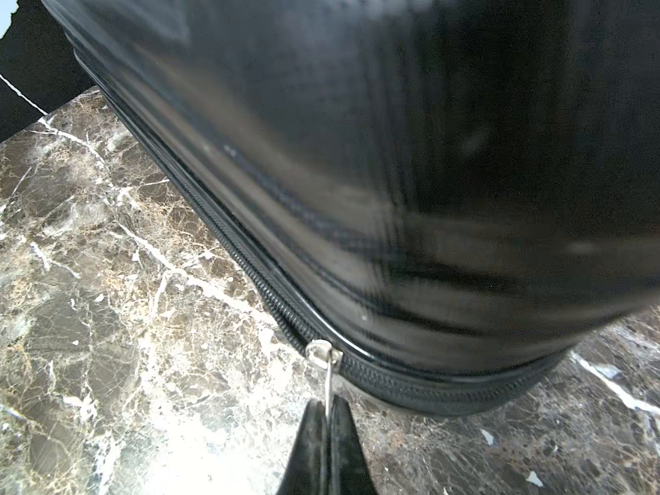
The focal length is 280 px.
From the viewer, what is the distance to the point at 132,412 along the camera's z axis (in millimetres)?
192

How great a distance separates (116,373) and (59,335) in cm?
7.0

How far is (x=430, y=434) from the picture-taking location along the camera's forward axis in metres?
0.174

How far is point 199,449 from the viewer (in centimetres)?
17.8

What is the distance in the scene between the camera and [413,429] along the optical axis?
0.175m

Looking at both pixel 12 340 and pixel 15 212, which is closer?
pixel 12 340

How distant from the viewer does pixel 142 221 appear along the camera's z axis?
0.278 metres

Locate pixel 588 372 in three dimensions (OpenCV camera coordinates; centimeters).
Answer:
(16.9, 7.7, 18.5)

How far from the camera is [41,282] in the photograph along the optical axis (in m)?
0.252

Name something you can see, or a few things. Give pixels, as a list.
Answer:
- zippers (444,382)

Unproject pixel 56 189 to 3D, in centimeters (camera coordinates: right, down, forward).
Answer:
(-31.7, -6.3, 31.2)

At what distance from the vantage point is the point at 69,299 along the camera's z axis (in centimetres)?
24.1

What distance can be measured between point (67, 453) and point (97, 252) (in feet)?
0.517

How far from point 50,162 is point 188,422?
360 millimetres

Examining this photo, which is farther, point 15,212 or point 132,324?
point 15,212

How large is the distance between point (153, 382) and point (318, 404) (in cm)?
17.8

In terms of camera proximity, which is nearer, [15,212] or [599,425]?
[599,425]

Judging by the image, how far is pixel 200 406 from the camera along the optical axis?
0.627ft
